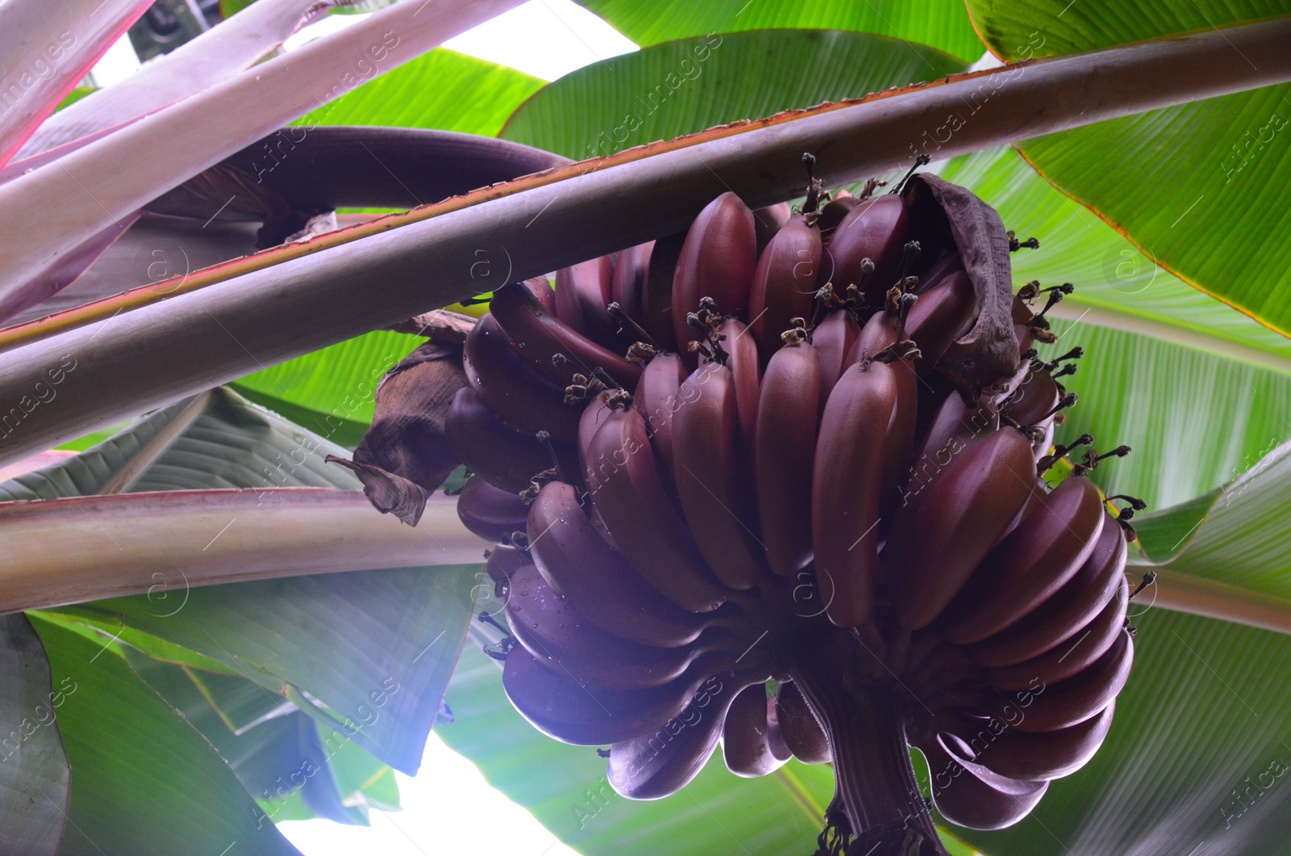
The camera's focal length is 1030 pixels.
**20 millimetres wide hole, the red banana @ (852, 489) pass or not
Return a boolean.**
False

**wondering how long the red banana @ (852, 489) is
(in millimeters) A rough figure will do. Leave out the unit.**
135

